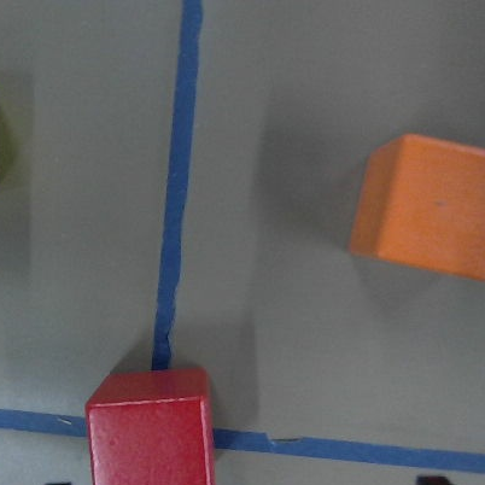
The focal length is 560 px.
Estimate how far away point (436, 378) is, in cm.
26.8
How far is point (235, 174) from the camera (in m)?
0.260
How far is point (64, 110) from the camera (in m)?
0.257
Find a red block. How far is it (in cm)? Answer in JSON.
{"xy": [150, 427], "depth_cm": 22.2}
